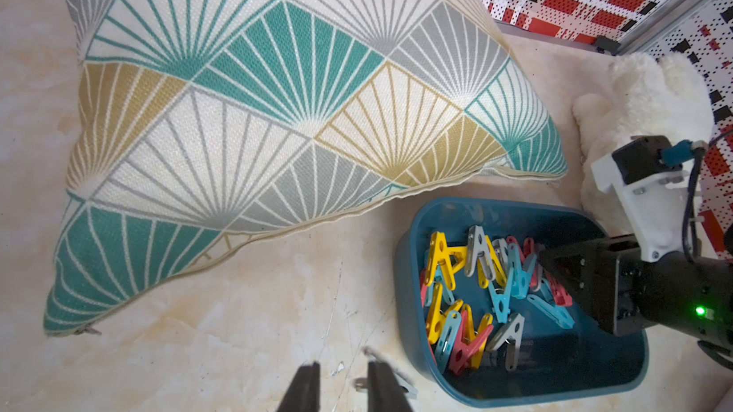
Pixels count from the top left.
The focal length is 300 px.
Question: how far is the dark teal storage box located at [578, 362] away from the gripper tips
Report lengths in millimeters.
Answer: That's about 364 millimeters.

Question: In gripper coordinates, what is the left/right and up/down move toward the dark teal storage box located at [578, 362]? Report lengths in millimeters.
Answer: Move 260 millimeters right and 199 millimeters down.

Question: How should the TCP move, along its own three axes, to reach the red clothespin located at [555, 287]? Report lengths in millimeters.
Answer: Go 247 millimeters right, 142 millimeters down and 207 millimeters forward.

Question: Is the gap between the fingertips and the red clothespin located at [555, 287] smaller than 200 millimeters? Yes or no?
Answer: no

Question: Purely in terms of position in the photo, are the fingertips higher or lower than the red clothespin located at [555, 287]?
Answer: The fingertips are lower in the photo.

